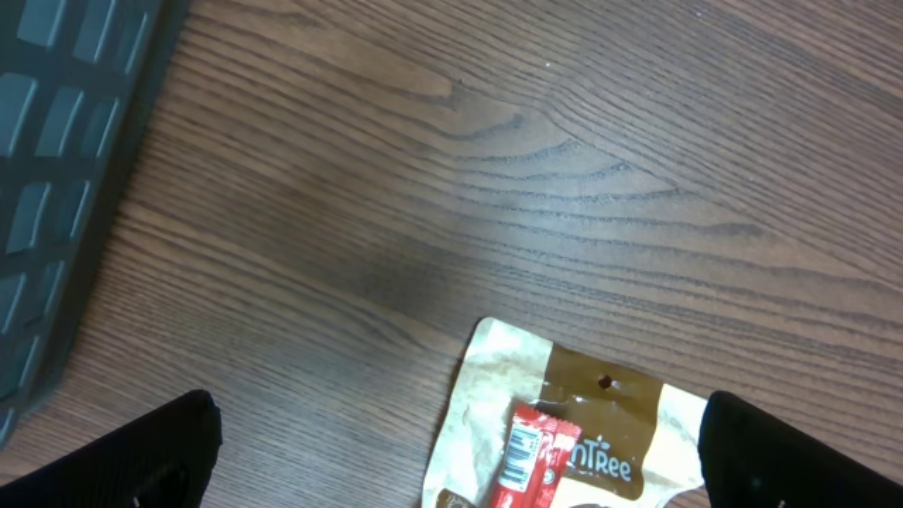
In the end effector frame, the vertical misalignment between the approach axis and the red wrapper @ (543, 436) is 4 in down.
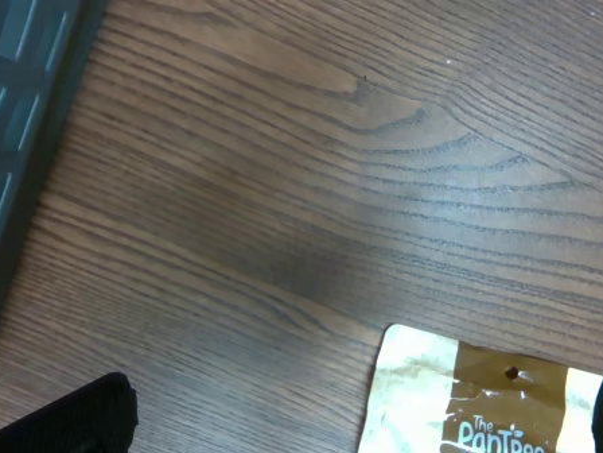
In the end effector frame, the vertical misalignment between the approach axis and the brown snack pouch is 5 in down.
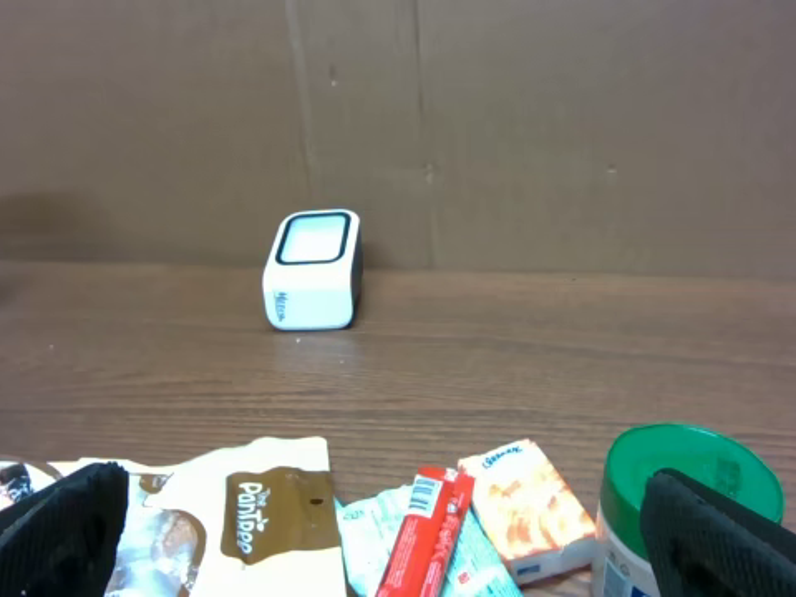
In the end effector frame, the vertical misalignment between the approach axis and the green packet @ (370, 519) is 6 in down.
